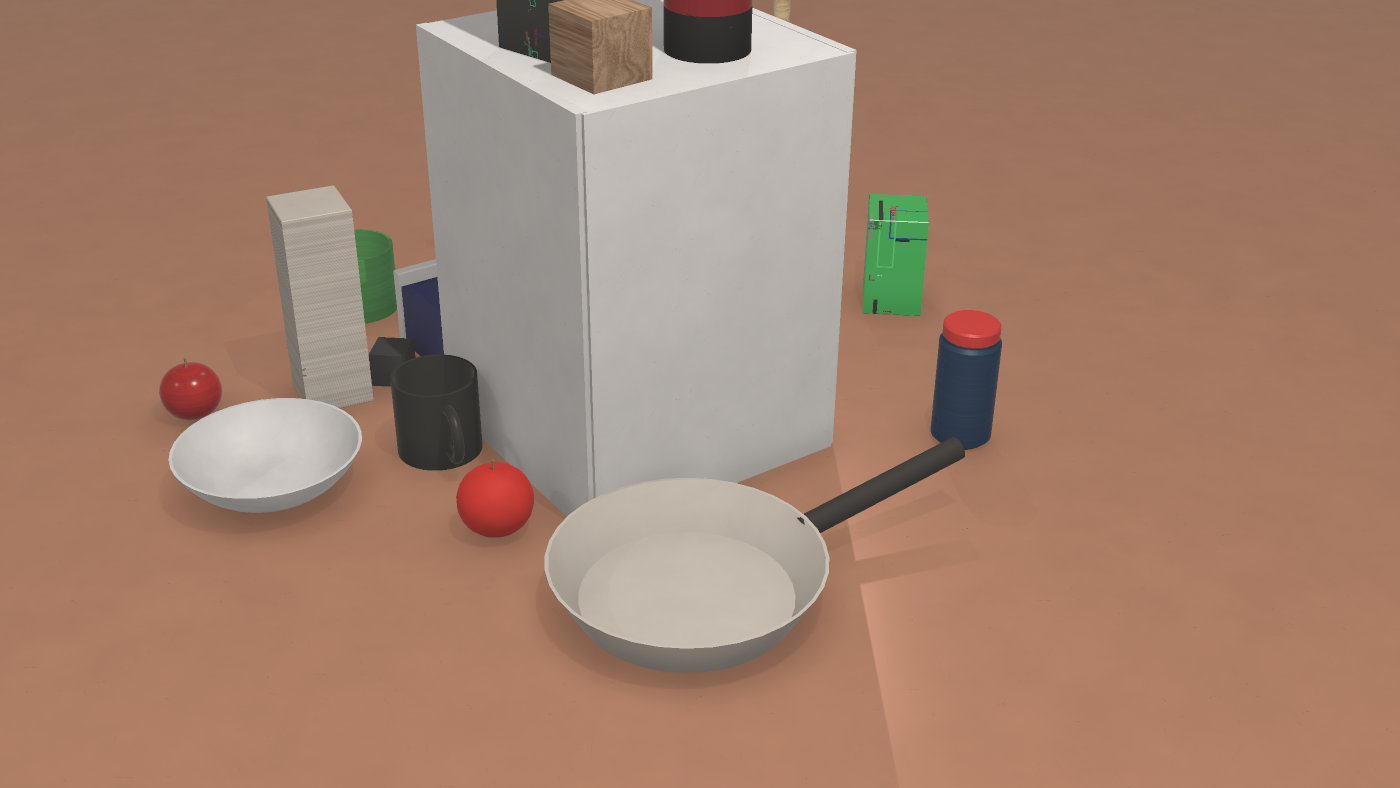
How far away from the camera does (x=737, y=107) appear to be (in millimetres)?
1296

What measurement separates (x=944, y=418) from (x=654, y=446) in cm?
30.8

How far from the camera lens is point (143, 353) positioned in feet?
5.582

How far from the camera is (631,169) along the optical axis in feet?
4.130

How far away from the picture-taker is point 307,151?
2.213m

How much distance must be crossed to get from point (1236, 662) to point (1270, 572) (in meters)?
0.139

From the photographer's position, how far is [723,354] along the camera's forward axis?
140.8cm

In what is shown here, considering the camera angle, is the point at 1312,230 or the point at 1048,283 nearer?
the point at 1048,283

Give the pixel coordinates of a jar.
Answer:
[966, 378]

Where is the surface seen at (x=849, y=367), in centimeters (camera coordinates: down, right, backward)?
(-2.9, 16.2, -168.7)

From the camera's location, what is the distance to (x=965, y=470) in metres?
1.514

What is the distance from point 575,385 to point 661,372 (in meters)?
0.079

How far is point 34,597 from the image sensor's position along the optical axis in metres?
1.331

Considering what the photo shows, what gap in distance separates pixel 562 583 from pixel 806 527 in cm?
21.8

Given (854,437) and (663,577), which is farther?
(854,437)

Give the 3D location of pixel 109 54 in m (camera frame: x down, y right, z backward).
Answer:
(-0.561, -0.975, -2.574)

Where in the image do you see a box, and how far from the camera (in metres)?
(895, 254), 1.755 metres

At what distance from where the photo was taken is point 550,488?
145.4cm

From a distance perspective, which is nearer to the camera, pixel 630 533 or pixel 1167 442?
pixel 630 533
